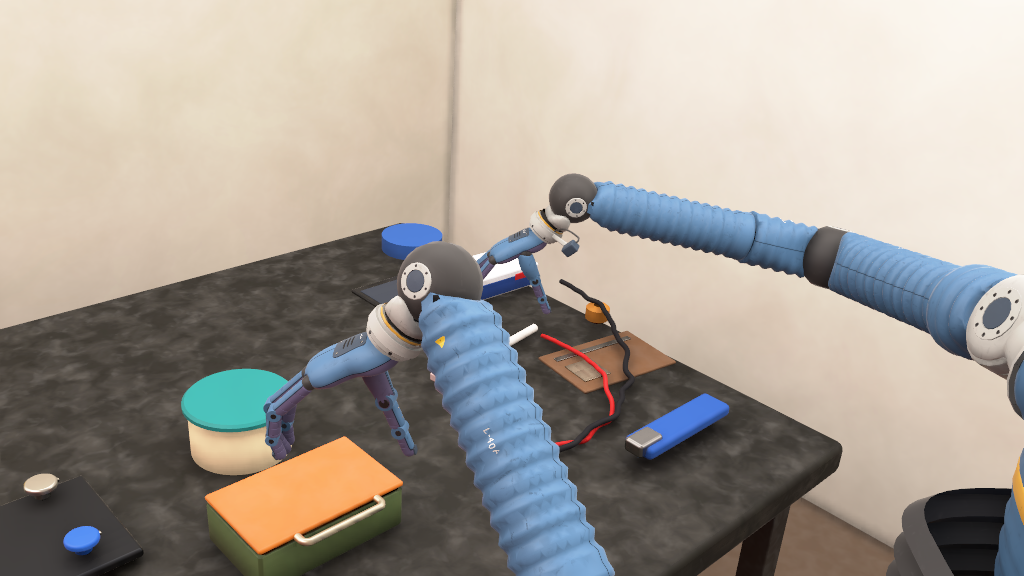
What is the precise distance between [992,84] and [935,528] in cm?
114.2

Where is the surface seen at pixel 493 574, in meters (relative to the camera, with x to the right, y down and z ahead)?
(-0.024, 0.374, 1.231)

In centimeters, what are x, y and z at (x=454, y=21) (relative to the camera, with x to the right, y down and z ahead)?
(-19.0, -87.9, 311.5)

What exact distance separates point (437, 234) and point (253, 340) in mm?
567

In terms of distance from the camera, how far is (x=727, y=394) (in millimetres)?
1675

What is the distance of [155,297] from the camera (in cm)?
187.3

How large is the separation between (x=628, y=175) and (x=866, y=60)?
0.79 metres

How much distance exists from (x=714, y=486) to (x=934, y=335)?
38.5cm

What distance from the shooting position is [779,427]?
158.9 centimetres

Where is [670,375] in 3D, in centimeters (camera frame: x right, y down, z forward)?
(28.9, 16.0, 172.3)

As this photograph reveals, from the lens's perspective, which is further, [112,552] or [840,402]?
[840,402]

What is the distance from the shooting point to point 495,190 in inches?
125.68

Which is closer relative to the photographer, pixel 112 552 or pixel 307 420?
pixel 112 552

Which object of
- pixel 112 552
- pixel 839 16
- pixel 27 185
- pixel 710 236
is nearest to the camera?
pixel 112 552

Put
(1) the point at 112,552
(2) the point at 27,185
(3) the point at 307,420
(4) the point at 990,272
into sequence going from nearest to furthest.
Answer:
1. (1) the point at 112,552
2. (4) the point at 990,272
3. (3) the point at 307,420
4. (2) the point at 27,185

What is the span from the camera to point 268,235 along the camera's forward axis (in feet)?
9.54

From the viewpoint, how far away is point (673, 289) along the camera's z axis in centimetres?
273.3

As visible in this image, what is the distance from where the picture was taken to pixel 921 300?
1.37 m

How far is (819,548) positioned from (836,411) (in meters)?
0.35

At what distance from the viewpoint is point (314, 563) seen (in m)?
1.21

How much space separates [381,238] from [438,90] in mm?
1107

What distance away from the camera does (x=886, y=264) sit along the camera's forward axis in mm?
1467

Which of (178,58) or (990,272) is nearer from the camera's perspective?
(990,272)
